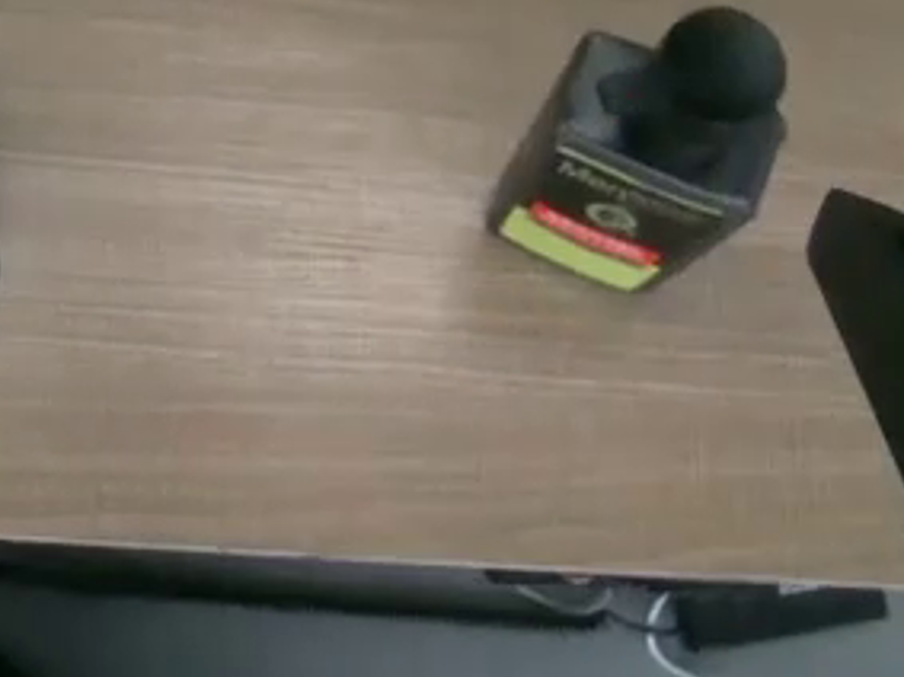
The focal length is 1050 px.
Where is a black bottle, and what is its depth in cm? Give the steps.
Pixel: (634, 180)
Edges: (555, 91), (760, 194)
Apparent span = √((760 − 555)² + (194 − 91)²) = 229 px
Real span ≈ 6.2 cm
Distance = focal length × real span ÷ apparent span = 1050 × 6.2 ÷ 229 = 28.4 cm
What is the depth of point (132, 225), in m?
0.380
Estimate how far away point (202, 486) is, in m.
0.358
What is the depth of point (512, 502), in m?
0.362
